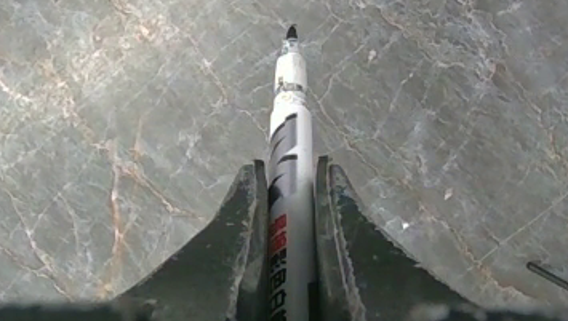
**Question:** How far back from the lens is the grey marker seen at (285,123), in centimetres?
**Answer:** Around 15 centimetres.

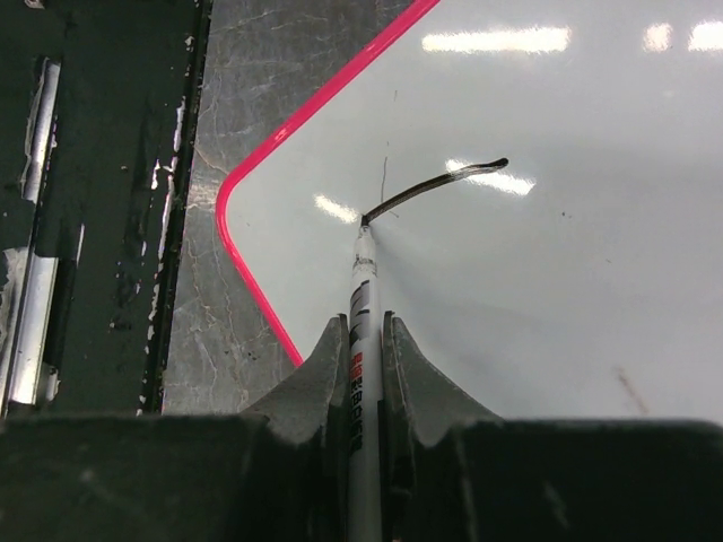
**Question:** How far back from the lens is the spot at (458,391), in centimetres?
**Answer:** Around 9 centimetres.

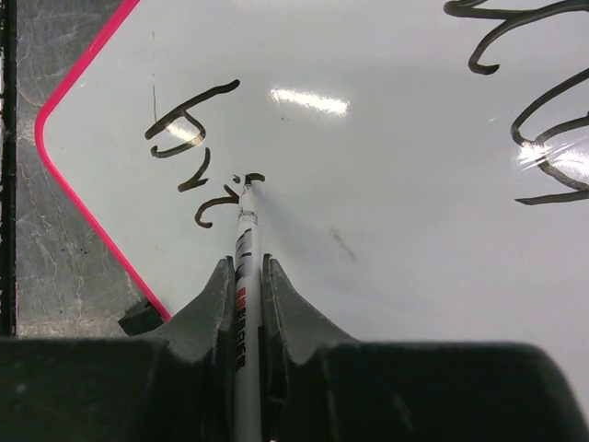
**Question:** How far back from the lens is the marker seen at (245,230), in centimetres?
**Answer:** Around 16 centimetres.

